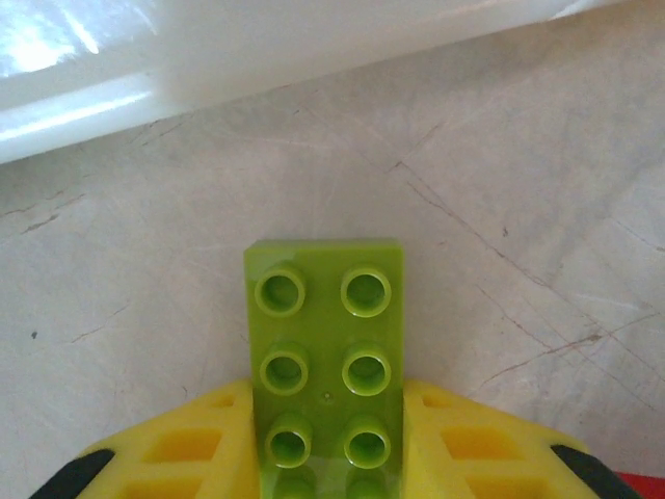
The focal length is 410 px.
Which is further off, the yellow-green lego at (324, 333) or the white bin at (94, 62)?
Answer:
the yellow-green lego
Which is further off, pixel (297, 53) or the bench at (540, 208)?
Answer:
the bench at (540, 208)
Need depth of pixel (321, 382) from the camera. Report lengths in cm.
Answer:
8.2 cm
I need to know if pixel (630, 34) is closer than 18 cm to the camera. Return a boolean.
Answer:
true
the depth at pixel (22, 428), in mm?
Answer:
100 mm
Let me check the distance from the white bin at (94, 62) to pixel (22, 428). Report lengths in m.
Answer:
0.093 m
